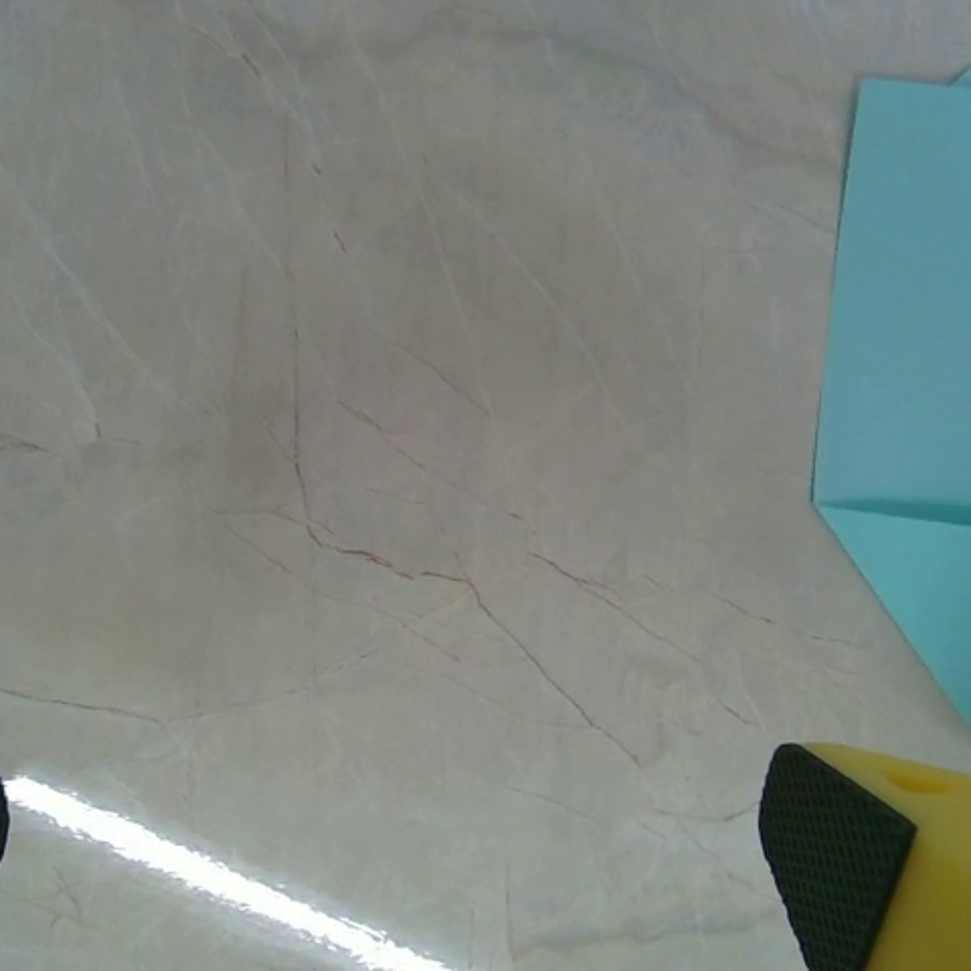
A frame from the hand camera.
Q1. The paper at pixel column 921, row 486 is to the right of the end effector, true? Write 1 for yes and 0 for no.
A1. 1

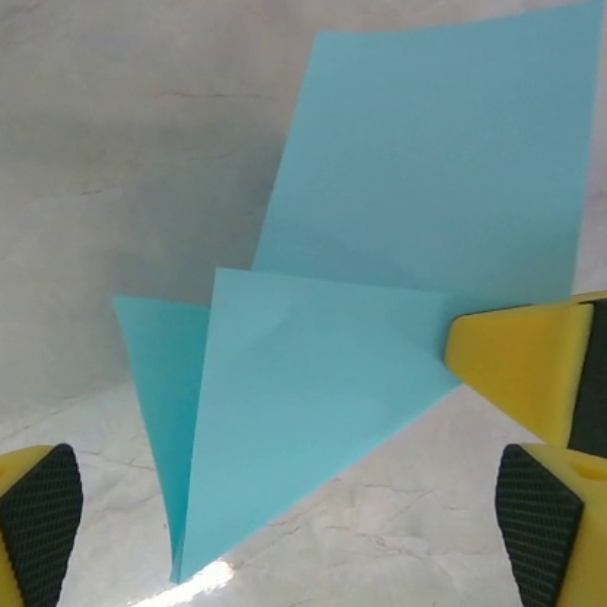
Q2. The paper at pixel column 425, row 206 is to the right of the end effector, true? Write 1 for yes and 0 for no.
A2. 1

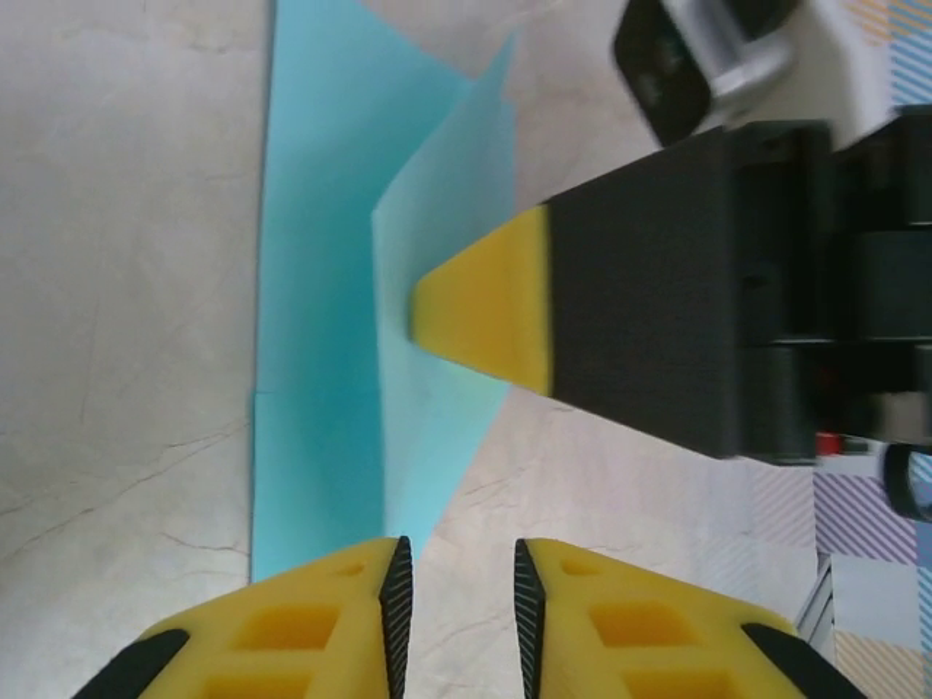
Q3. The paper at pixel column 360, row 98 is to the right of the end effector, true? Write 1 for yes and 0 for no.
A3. 0

